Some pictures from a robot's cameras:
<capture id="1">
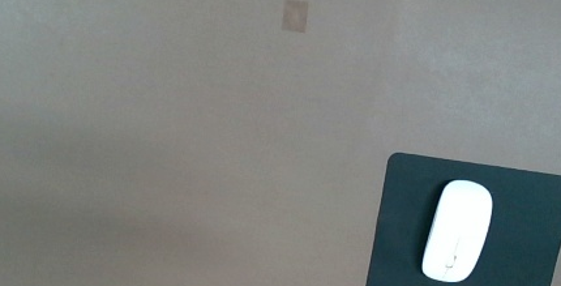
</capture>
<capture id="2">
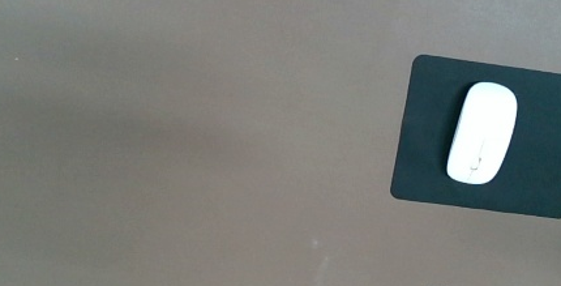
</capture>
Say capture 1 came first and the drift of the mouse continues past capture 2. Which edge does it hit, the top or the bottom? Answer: The top
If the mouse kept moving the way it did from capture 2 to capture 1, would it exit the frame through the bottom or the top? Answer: The bottom
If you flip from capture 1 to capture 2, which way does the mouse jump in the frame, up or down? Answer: Up
